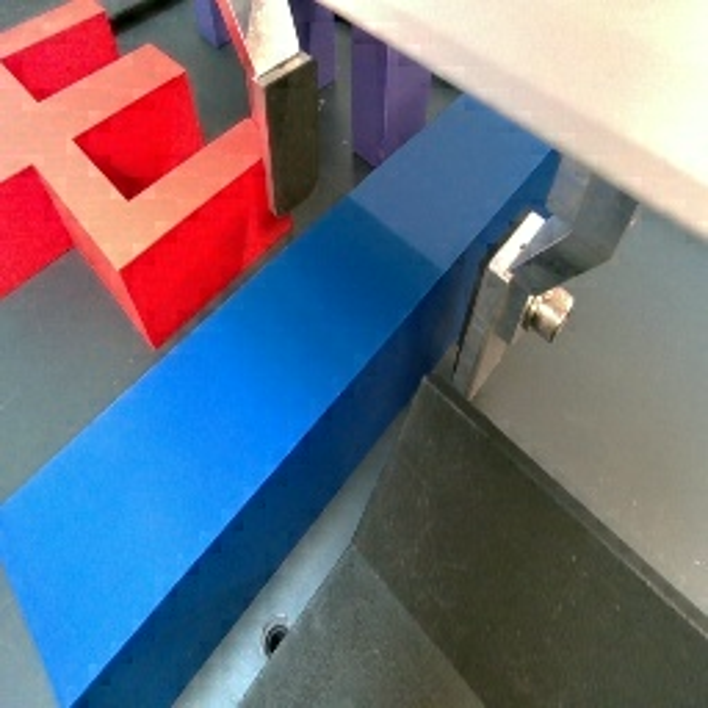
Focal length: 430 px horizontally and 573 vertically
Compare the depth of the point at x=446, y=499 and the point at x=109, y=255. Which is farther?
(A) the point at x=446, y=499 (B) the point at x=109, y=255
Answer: (B)
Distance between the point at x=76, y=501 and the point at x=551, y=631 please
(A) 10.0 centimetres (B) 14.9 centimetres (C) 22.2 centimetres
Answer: (A)
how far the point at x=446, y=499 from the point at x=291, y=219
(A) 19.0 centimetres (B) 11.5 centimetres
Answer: (B)
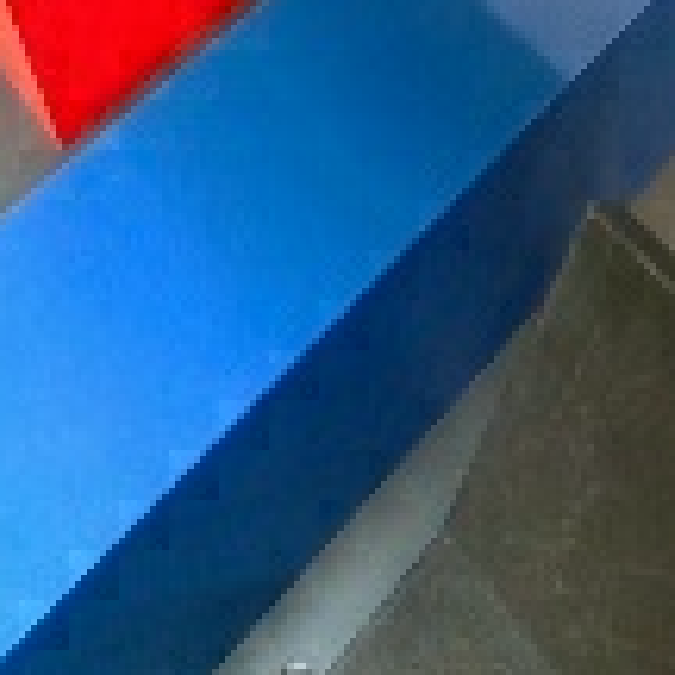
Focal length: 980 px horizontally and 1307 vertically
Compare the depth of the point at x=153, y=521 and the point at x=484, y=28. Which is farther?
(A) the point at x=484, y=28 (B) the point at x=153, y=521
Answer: (A)
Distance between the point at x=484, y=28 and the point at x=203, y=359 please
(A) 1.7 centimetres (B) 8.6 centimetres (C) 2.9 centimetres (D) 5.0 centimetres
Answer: (D)
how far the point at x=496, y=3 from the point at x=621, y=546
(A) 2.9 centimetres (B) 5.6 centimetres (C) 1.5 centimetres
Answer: (B)
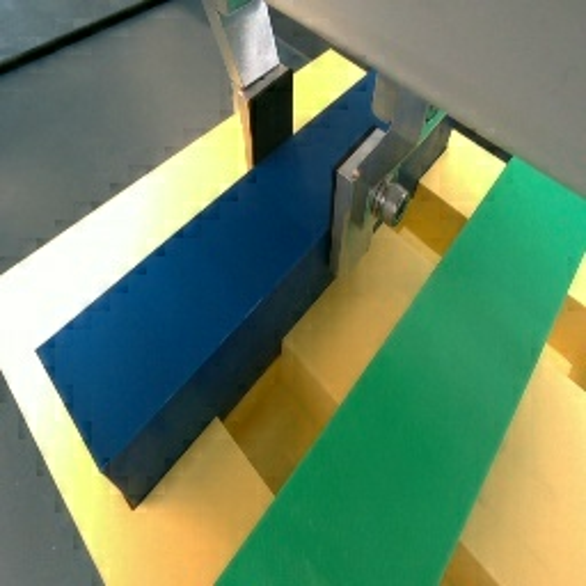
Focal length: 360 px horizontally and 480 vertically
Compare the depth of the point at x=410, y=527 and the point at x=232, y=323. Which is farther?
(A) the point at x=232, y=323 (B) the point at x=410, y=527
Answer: (A)
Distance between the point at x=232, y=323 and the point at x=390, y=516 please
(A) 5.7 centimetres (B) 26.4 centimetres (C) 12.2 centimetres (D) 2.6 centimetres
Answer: (A)
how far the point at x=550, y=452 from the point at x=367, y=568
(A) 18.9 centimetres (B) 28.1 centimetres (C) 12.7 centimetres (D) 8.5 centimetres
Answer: (D)
